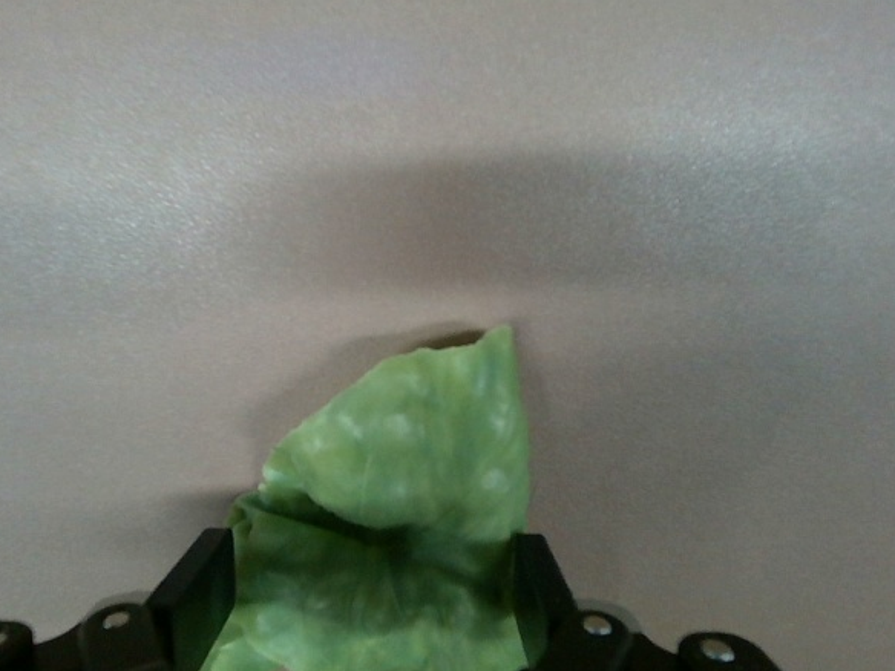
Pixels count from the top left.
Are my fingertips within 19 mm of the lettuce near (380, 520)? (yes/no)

no

